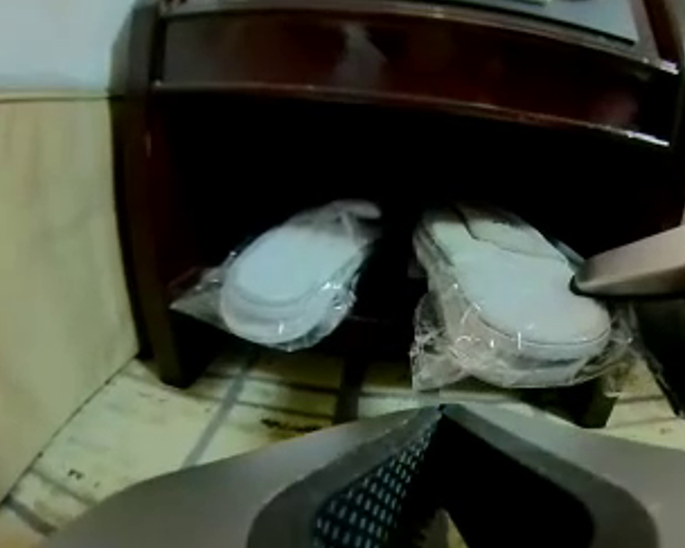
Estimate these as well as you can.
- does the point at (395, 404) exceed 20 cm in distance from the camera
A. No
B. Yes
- B
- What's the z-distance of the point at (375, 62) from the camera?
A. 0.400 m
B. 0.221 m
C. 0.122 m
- B
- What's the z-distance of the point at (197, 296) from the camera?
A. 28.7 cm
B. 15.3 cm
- A
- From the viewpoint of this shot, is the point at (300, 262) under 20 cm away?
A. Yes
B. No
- B
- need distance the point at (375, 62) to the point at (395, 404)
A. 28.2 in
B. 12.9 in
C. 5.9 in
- B
